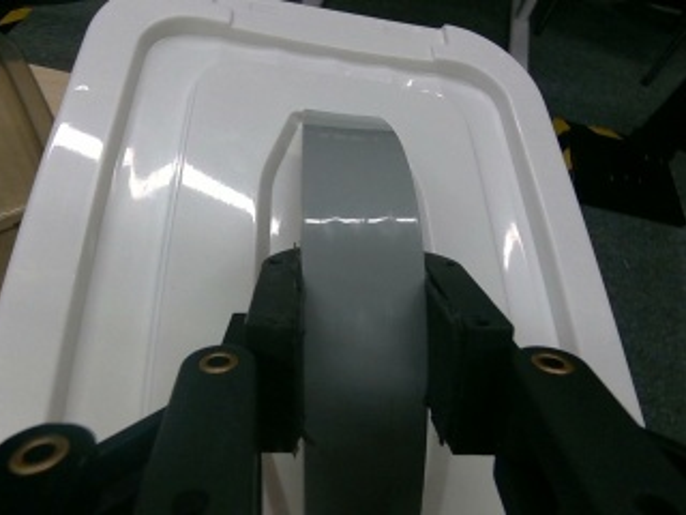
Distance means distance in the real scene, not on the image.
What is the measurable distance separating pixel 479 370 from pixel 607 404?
19mm

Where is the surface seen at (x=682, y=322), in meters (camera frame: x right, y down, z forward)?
(0.827, 0.160, 1.177)

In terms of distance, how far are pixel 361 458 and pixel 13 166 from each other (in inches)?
14.90

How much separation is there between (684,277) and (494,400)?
4.800 feet

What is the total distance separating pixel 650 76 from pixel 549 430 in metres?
2.145

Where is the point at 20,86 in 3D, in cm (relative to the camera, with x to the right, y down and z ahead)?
(-25.2, -13.3, 34.8)

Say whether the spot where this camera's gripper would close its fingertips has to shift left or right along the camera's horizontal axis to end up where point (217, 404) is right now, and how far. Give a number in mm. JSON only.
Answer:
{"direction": "left", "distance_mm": 19}

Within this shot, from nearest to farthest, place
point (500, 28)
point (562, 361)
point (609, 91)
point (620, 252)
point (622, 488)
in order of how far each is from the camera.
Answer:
point (622, 488) < point (562, 361) < point (620, 252) < point (609, 91) < point (500, 28)

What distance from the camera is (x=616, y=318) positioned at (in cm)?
115.3

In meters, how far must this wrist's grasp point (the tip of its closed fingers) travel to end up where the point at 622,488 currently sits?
0.071

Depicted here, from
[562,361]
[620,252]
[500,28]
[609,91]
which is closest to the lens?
[562,361]

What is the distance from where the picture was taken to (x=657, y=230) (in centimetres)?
133.5

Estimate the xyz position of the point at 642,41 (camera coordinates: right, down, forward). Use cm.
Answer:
(120.5, -87.1, 194.0)

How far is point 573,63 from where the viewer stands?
177.0 centimetres

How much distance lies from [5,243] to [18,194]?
4.2cm

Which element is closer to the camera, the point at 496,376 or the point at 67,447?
the point at 67,447

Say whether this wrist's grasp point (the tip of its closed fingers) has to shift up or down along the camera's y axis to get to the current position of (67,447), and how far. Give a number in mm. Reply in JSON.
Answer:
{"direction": "down", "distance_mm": 17}

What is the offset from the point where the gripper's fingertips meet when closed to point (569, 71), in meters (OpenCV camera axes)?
(0.819, -0.682, 1.622)

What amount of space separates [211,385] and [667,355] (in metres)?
1.324

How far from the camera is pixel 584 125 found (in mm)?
1533

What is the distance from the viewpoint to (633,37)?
194.3cm

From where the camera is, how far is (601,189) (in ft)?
4.479

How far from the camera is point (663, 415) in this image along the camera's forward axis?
3.400 ft

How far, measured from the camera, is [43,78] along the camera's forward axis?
0.406 meters

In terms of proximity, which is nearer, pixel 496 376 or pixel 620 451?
pixel 620 451

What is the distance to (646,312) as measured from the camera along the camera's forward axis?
1.175 m
